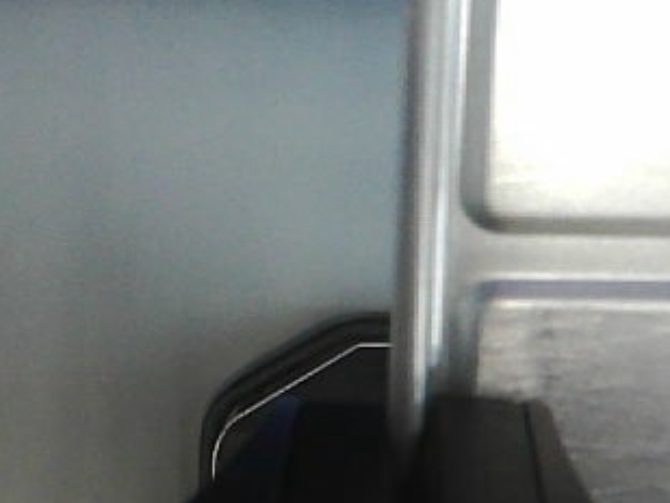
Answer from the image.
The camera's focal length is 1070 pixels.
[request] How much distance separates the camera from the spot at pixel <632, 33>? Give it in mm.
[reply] 116 millimeters
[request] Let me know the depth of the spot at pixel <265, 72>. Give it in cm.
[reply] 89 centimeters
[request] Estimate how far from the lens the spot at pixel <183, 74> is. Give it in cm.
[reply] 89 centimeters
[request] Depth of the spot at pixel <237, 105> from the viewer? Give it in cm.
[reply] 90 centimeters
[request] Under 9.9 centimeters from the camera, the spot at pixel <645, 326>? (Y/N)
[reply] N
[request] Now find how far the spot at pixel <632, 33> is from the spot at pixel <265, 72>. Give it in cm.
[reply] 79 centimeters
